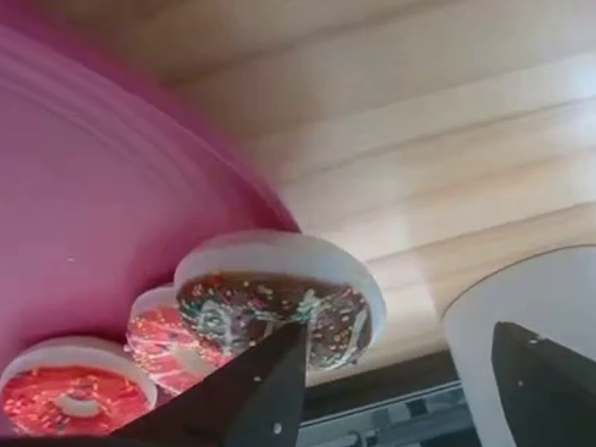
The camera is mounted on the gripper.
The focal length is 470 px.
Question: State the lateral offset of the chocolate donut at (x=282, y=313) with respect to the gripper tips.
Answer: 2.8 cm to the left

